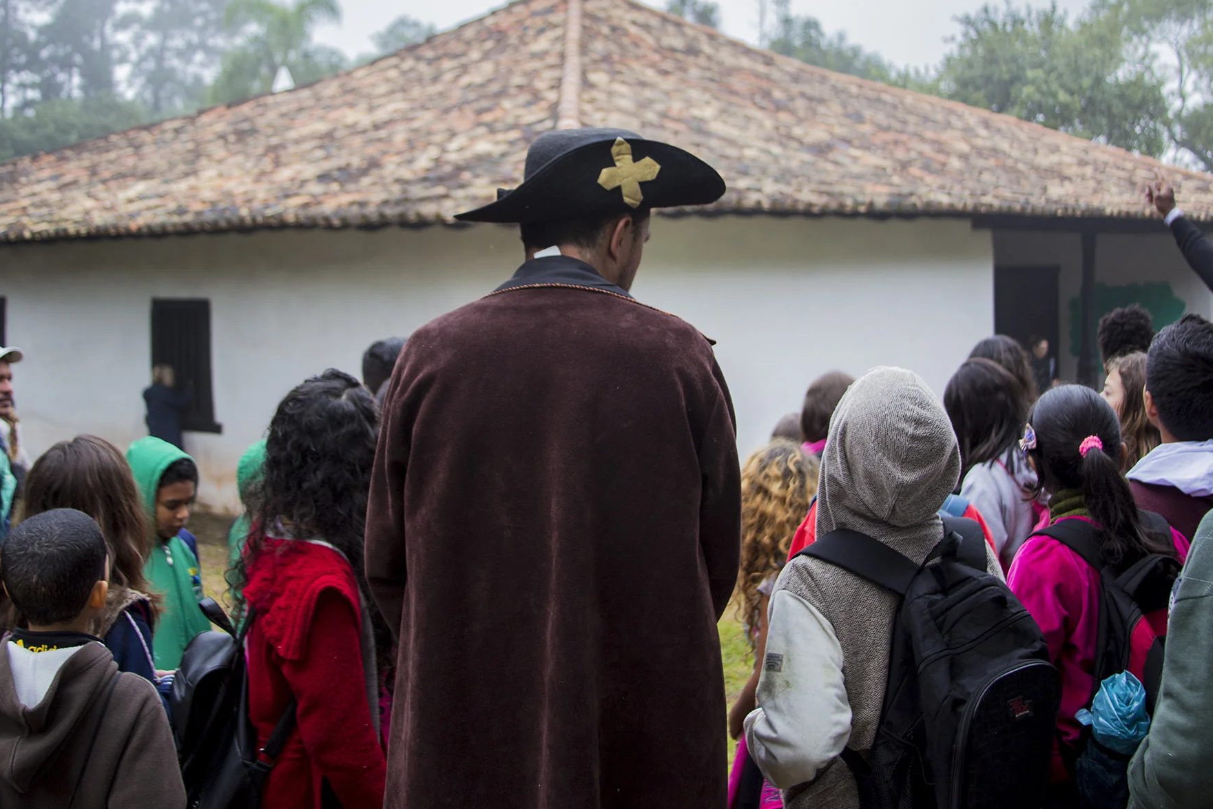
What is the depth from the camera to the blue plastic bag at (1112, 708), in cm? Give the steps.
Edges: (1143, 684), (1096, 740)
True span across the line of sight ≈ 14.5 cm
Span in pixels = √((1143 − 1096)² + (740 − 684)²) = 73 px
Focal length ≈ 1050 px
Distance from the camera = focal length × true span / span in pixels = 1050 × 14.5 / 73 = 208.6 cm
